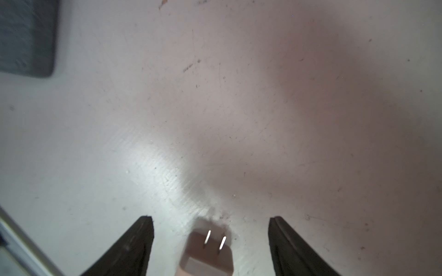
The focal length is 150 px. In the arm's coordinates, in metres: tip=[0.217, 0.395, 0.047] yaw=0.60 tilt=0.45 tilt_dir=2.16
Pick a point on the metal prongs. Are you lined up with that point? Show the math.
Metal prongs: pixel (221, 246)
Spot straight below the gripper: (215, 198)
Error right in the picture ≈ 0.006 m
Error up in the picture ≈ -0.038 m
Picture right, in the arm's axes = (cos(yaw), sin(yaw)) = (cos(0.60), sin(0.60)) = (0.825, 0.565)
Picture up, in the arm's axes = (-sin(yaw), cos(yaw)) = (-0.565, 0.825)
Move = error right × picture right + error up × picture up = 0.006 × (0.825, 0.565) + (-0.038) × (-0.565, 0.825) = (0.026, -0.028) m
Target = tip + move = (0.217, 0.395) + (0.026, -0.028) = (0.243, 0.367) m
Distance to move = √(0.026² + (-0.028)²) = 0.038 m
Lined up (within 0.02 m)? 0.038 ≥ 0.02, so no
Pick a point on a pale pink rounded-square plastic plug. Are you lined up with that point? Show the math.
Pale pink rounded-square plastic plug: pixel (206, 257)
Spot straight below the gripper: (215, 198)
Error right in the picture ≈ -0.007 m
Error up in the picture ≈ -0.035 m
Picture right, in the arm's axes = (cos(yaw), sin(yaw)) = (cos(0.60), sin(0.60)) = (0.825, 0.565)
Picture up, in the arm's axes = (-sin(yaw), cos(yaw)) = (-0.565, 0.825)
Move = error right × picture right + error up × picture up = -0.007 × (0.825, 0.565) + (-0.035) × (-0.565, 0.825) = (0.014, -0.033) m
Target = tip + move = (0.217, 0.395) + (0.014, -0.033) = (0.231, 0.362) m
Distance to move = √(0.014² + (-0.033)²) = 0.036 m
Lined up (within 0.02 m)? 0.036 ≥ 0.02, so no
